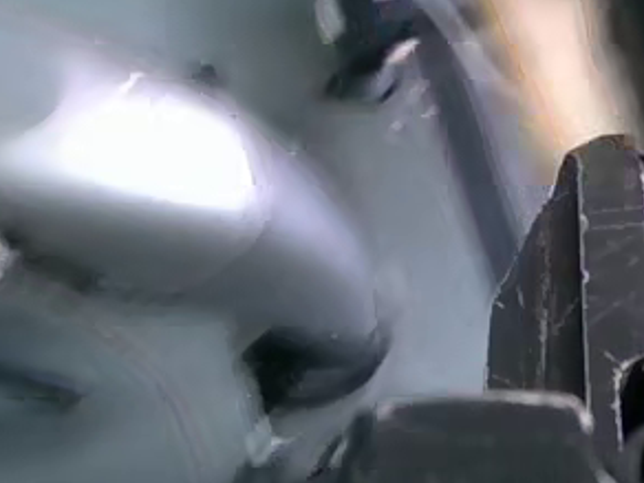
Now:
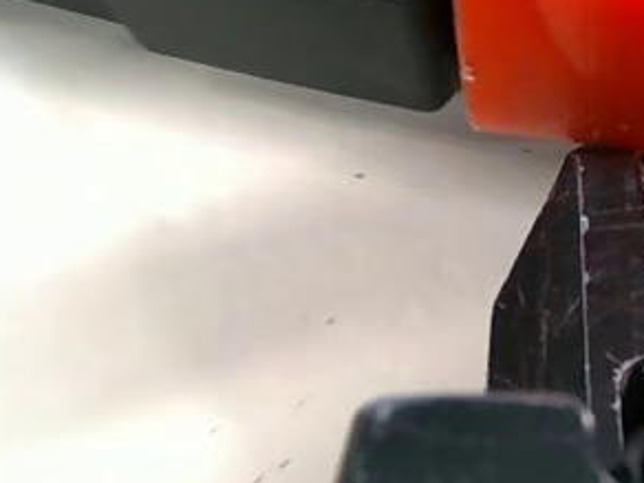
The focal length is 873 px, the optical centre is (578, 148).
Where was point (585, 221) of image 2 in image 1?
on the gripper
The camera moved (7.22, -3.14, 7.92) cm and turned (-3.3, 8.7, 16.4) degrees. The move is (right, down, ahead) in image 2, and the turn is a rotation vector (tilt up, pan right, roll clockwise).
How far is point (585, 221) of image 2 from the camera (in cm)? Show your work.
Match in image 1: it moves with the camera, so can't triangulate
Estimated depth ≈ 7.8 cm
